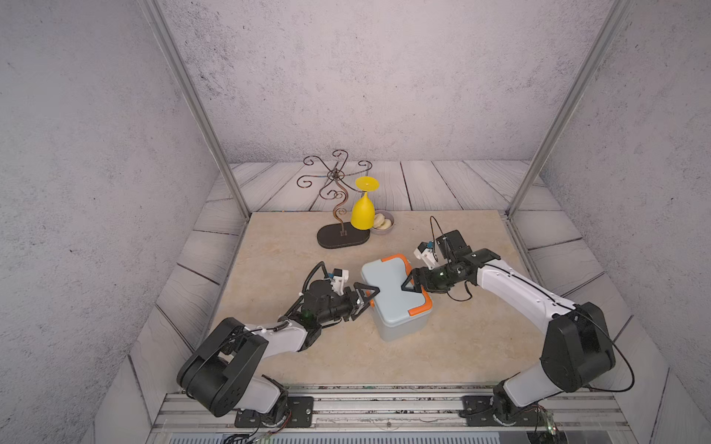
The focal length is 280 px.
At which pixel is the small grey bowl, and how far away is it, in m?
(388, 215), 1.141 m
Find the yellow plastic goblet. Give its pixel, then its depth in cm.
(361, 216), 92.9 cm
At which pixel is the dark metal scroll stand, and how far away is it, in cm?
(342, 235), 113.4 cm
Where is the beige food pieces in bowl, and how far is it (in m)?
(381, 222), 1.115 m
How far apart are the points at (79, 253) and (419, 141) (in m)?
0.964
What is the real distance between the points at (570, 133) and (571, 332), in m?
0.771
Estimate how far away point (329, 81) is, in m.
0.863
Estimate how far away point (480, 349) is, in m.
0.859
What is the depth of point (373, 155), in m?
1.064
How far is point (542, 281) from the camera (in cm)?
106.7
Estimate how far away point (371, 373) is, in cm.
81.5
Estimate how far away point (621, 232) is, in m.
0.738
